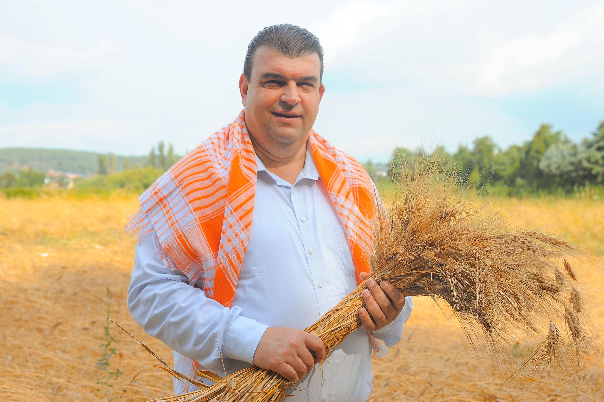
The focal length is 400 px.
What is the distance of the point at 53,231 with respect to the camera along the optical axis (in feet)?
31.0

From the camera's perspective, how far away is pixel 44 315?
14.9 feet

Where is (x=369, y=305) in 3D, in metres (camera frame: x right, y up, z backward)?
(0.28, -0.43, -1.65)

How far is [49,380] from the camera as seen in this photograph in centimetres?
305

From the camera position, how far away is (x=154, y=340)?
4574 millimetres

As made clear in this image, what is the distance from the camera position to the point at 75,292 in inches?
207

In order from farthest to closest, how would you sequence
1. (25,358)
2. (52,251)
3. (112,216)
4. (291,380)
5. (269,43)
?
1. (112,216)
2. (52,251)
3. (25,358)
4. (269,43)
5. (291,380)

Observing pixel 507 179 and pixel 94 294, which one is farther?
pixel 507 179

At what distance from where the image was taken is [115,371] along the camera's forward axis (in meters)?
3.43

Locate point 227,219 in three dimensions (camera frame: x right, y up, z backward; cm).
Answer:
(-31, -8, -167)

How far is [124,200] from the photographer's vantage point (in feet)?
46.7

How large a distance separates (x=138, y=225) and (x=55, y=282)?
4837 millimetres

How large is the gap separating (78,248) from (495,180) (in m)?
13.2

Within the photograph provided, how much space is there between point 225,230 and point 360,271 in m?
0.65

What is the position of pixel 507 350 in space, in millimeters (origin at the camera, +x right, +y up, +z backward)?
(812, -589, -1573)

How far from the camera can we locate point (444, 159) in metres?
1.93

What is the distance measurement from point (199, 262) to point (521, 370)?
6.11 feet

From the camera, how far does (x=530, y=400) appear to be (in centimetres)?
275

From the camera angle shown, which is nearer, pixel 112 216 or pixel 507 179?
pixel 112 216

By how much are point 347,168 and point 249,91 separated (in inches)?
24.9

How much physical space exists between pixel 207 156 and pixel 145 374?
2523mm

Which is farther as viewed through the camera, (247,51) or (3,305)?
(3,305)

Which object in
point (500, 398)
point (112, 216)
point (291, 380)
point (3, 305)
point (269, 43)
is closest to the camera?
point (291, 380)
